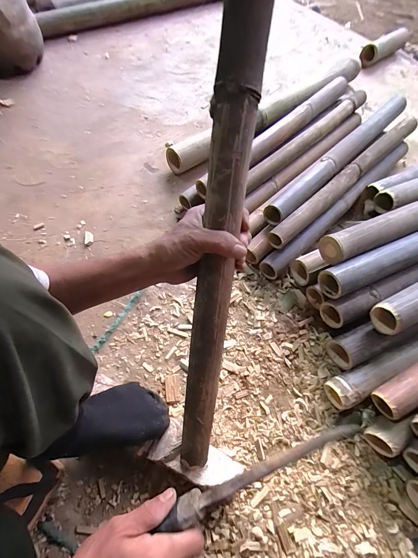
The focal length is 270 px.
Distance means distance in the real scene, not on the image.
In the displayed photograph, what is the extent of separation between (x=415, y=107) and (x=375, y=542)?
132.6cm

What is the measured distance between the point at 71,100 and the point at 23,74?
23.1 centimetres

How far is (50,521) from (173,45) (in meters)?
1.56

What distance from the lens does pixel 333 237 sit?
591mm

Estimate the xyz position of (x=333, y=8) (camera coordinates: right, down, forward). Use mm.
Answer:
(740, -1627, 1868)

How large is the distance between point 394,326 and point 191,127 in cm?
84.2

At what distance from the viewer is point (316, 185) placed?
0.76 metres

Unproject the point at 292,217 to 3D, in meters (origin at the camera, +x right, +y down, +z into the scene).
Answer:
(0.193, -0.139, 0.682)

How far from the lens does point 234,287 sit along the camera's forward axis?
68.7 centimetres

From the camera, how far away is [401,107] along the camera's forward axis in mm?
940

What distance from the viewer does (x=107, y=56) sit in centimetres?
108.1

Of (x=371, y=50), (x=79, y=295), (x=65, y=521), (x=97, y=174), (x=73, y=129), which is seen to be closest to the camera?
(x=79, y=295)

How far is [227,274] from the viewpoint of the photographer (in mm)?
360

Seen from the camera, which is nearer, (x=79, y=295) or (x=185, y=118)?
(x=79, y=295)

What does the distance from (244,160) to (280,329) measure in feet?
1.40

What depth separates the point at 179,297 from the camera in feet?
2.18

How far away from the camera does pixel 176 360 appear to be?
59.6cm

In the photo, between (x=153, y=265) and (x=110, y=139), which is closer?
(x=153, y=265)

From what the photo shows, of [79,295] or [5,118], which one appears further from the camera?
[5,118]

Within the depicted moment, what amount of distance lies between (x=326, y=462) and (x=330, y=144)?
2.811ft

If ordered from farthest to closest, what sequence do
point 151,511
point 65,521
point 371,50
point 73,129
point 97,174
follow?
point 371,50
point 73,129
point 97,174
point 65,521
point 151,511

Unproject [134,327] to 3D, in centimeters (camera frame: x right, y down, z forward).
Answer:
(-17.6, 11.6, 61.8)

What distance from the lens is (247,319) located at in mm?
656
